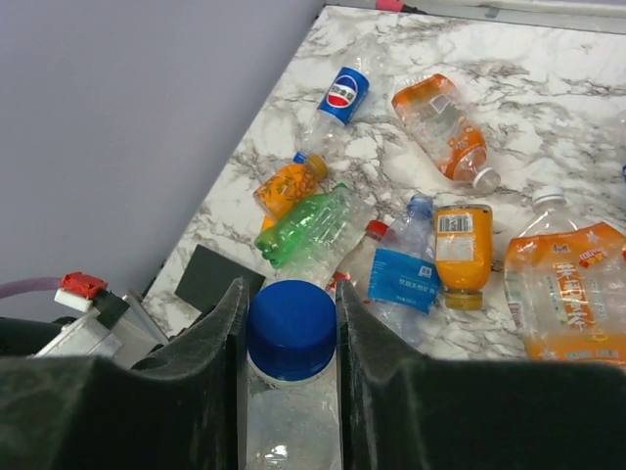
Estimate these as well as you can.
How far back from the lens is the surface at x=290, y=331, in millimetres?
Somewhere near 118 millimetres.
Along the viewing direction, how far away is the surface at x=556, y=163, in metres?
Its depth is about 0.454 metres.
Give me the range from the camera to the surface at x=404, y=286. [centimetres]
Its depth is about 45.2 centimetres.
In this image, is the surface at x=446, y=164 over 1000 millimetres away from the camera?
No
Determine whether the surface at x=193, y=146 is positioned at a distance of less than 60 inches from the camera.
Yes
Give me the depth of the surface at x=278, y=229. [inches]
Estimated at 22.0 inches.
